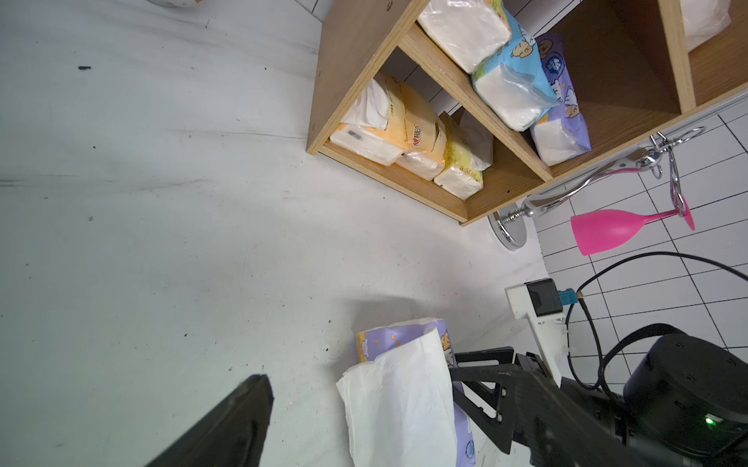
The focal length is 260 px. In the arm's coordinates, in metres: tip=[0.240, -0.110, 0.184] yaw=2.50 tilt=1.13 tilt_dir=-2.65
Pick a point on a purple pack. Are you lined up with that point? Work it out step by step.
Purple pack: pixel (375, 341)
Spot straight below the gripper: (243, 384)
Offset right in the image: about 0.098 m
Offset up in the image: about 0.034 m
Image right, in the arm's axes = (cos(yaw), sin(yaw)) = (cos(2.50), sin(2.50)) = (-0.801, 0.598)
Image up, in the arm's axes = (-sin(yaw), cos(yaw)) = (-0.598, -0.801)
Move = offset right * image right + offset up * image up = 0.098 * (-0.801, 0.598) + 0.034 * (-0.598, -0.801) = (-0.099, 0.031) m
Goal = tip + move = (0.240, -0.110) + (-0.099, 0.031) = (0.141, -0.079) m
Distance to move = sqrt((-0.099)^2 + 0.031^2) = 0.104 m
Lined up (within 0.02 m)? 0.104 >= 0.02, so no
